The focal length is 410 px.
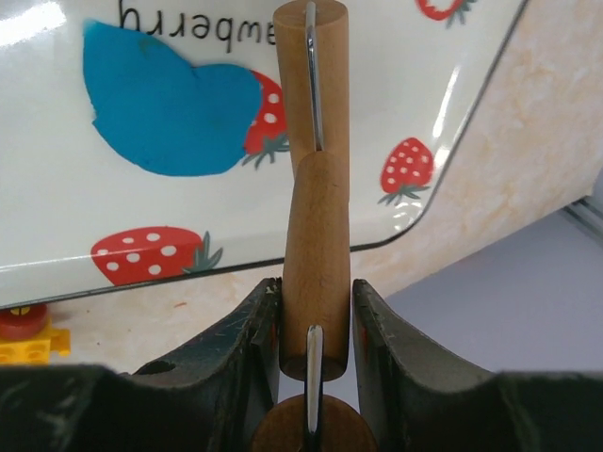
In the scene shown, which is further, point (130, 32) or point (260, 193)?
point (260, 193)

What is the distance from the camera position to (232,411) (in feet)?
0.203

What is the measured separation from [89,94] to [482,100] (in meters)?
0.271

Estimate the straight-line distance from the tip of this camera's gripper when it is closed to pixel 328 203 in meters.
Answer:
0.030

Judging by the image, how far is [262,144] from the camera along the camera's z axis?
0.257 metres

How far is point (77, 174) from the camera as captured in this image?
22.3 cm

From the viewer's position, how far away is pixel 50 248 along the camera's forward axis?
245 mm

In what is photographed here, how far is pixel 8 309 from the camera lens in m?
0.247

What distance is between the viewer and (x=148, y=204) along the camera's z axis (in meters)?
0.253

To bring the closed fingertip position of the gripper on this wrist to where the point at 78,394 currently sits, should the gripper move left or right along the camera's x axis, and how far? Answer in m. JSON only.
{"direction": "left", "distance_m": 0.024}

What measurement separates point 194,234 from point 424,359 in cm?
22.9

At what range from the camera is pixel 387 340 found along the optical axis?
0.282 ft

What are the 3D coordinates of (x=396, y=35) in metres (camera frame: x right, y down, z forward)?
(0.057, -0.115, 0.242)

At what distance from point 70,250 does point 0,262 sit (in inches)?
1.35

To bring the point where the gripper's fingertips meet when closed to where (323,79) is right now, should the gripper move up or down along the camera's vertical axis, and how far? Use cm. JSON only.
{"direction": "up", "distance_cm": 7.8}

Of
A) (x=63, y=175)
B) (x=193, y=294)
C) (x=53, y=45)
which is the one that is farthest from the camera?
(x=193, y=294)

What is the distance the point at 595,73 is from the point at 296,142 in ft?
1.084

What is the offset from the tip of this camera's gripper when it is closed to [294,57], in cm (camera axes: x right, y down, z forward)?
(-0.8, -8.6, 0.8)

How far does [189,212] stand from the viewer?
10.57 inches

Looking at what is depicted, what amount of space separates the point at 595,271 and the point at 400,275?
11.09 inches

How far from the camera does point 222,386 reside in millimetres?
61

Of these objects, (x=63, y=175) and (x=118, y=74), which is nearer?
(x=118, y=74)

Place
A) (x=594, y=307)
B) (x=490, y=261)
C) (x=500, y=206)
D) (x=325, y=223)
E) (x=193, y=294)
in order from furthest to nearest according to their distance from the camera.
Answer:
(x=490, y=261) > (x=594, y=307) > (x=500, y=206) > (x=193, y=294) > (x=325, y=223)

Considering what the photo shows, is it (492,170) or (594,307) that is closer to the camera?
(492,170)

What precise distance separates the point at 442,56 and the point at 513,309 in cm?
35.4

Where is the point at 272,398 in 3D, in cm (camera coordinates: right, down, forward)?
(-0.7, 4.6, 10.7)

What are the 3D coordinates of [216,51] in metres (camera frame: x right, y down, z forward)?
(-0.043, -0.088, 0.209)
